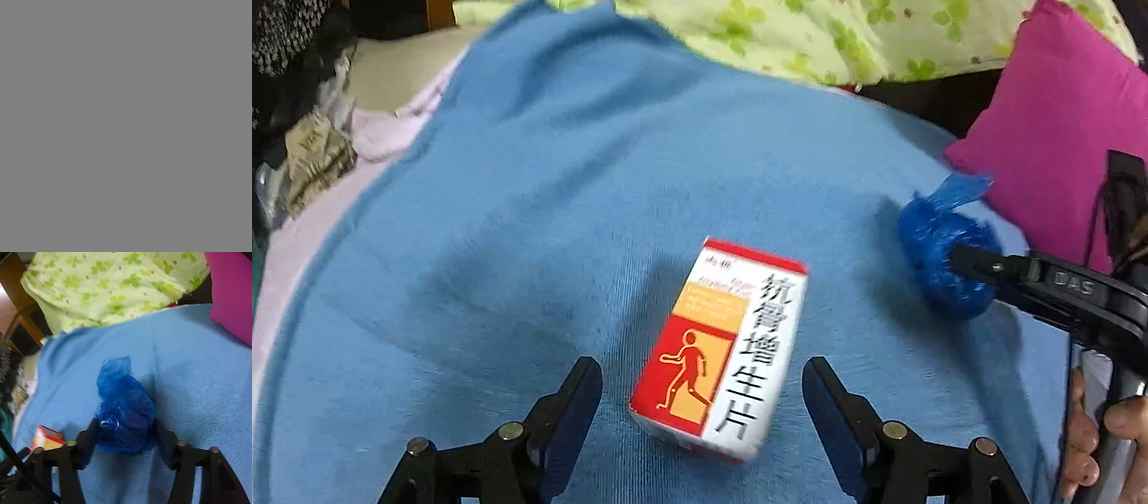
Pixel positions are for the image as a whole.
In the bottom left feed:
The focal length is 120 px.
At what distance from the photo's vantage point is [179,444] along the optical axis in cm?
7.0

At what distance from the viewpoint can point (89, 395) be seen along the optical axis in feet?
0.736

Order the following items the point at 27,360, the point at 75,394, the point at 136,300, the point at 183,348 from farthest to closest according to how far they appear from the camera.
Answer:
the point at 27,360, the point at 136,300, the point at 75,394, the point at 183,348

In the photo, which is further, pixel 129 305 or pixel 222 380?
pixel 129 305

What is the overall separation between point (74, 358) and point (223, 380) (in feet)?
1.348

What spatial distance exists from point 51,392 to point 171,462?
36.1cm

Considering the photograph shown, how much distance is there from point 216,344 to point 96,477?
0.296 metres

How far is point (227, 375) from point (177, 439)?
12.6cm

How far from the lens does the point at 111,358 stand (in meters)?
0.279

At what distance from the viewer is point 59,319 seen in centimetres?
70.4

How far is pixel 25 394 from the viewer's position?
470 mm

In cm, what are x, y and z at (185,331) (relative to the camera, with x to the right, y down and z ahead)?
(13.8, -11.3, 24.1)

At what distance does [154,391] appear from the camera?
163 mm

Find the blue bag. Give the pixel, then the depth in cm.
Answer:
(123, 410), 10.2 cm

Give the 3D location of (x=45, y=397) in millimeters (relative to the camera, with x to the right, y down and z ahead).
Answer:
(-256, 56, 311)

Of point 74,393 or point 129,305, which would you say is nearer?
point 74,393

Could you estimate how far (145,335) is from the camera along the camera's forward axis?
0.966 feet

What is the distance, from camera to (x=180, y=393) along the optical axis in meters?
0.143
